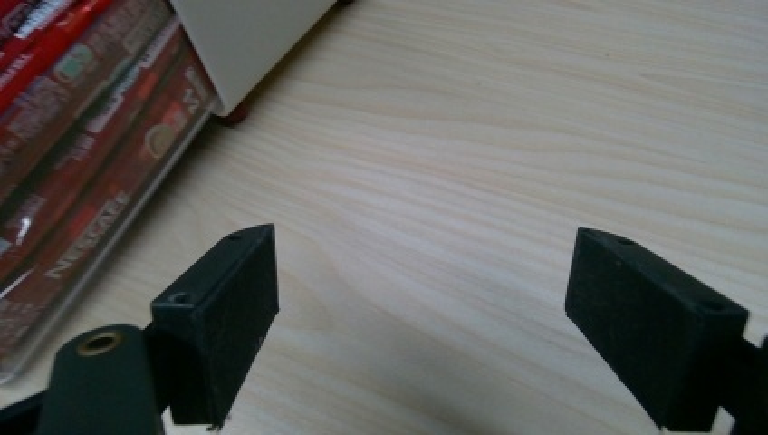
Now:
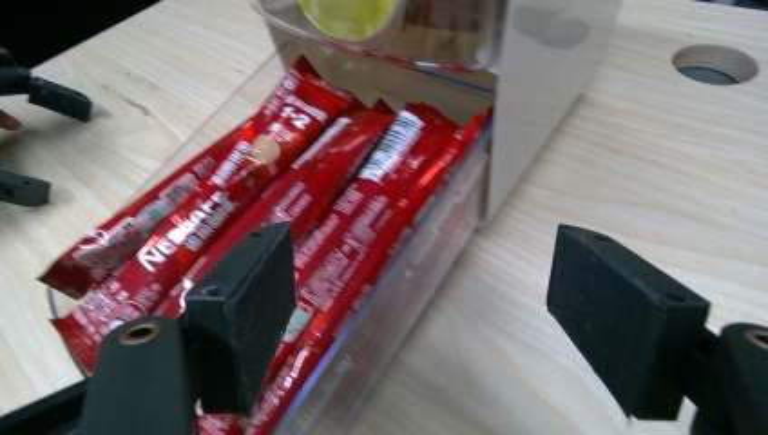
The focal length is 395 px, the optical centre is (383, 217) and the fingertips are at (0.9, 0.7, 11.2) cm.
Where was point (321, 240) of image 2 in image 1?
out of view
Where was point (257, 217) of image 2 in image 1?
out of view
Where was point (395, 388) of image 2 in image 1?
[126, 283]
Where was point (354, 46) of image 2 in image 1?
out of view
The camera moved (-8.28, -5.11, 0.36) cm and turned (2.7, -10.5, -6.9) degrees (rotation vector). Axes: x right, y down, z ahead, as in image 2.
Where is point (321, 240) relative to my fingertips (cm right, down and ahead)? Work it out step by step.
Match in image 1: out of view, so can't triangulate
Estimated depth ≈ 14.4 cm
Right of the camera = (x - centre x) × depth / focal length = (321 - 383) × 14.4 / 395 = -2.3 cm
Down from the camera = (y - centre y) × depth / focal length = (240 - 217) × 14.4 / 395 = 0.8 cm
From the fingertips = (right, down, depth) - fingertips = (-2.3, 0.8, 14.4) - (0.9, 0.7, 11.2) = (-3.2, 0.1, 3.2) cm
Between the fingers? no
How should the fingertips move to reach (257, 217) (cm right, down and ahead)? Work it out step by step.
Match in image 1: out of view, so can't triangulate
Estimated depth ≈ 14.3 cm
Right of the camera = (x - centre x) × depth / focal length = (257 - 383) × 14.3 / 395 = -4.6 cm
Down from the camera = (y - centre y) × depth / focal length = (217 - 217) × 14.3 / 395 = 0.0 cm
From the fingertips = (right, down, depth) - fingertips = (-4.6, 0.0, 14.3) - (0.9, 0.7, 11.2) = (-5.5, -0.7, 3.1) cm
Between the fingers? no
